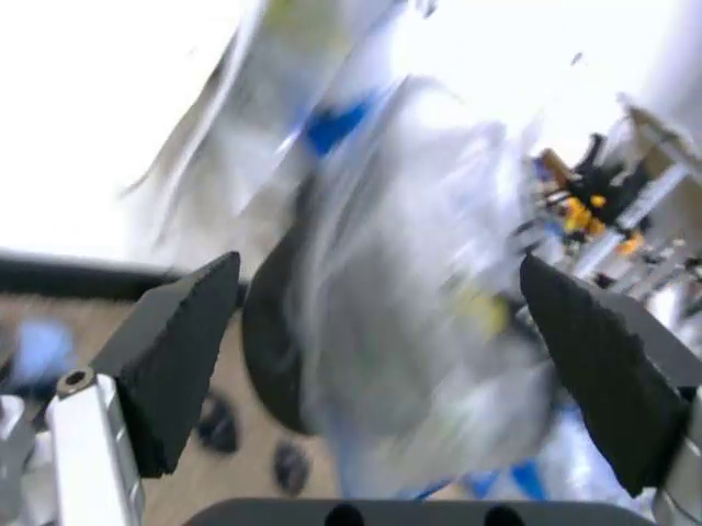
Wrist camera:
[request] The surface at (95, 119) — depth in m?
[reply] 0.36
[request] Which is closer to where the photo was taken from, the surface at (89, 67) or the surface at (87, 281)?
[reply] surface at (89, 67)
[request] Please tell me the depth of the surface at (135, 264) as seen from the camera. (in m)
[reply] 0.47
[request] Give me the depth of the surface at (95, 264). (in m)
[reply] 0.44
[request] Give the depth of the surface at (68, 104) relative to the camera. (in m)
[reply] 0.34
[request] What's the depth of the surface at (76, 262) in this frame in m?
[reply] 0.43
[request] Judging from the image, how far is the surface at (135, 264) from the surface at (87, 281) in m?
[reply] 0.06
